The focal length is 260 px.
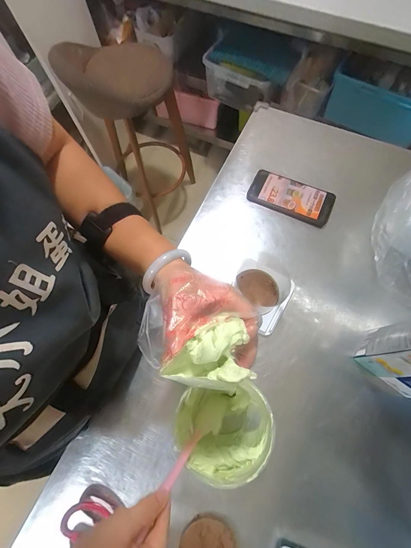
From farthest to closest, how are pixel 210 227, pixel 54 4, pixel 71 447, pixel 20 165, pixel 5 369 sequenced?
pixel 54 4 → pixel 210 227 → pixel 71 447 → pixel 20 165 → pixel 5 369

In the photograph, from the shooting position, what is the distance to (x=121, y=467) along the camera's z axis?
37.7cm

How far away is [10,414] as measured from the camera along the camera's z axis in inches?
7.48

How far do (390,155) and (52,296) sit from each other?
642 millimetres

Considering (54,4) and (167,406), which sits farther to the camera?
(54,4)

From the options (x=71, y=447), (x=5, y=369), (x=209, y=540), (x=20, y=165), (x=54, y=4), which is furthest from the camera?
(x=54, y=4)

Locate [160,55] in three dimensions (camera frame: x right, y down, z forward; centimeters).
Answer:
(-19.3, -94.4, 113.1)

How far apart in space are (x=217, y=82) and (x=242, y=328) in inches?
45.80

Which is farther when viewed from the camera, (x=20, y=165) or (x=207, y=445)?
(x=207, y=445)

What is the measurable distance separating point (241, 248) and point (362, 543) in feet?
1.583

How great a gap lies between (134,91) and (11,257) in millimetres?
845

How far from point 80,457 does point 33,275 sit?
1.070 ft

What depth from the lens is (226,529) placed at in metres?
0.343

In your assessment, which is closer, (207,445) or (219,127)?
(207,445)

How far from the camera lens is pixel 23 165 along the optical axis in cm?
22.0

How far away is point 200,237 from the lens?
0.541 meters

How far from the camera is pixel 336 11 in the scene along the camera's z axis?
0.728 metres

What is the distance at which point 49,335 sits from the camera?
0.687 ft

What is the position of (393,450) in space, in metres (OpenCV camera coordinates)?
(0.291, 0.274, 0.405)

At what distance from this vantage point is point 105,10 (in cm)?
120.5

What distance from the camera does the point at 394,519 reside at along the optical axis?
37.5cm

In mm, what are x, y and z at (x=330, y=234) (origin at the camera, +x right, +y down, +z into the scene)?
(235, -75, 492)

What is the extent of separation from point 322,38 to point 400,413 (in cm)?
102.9
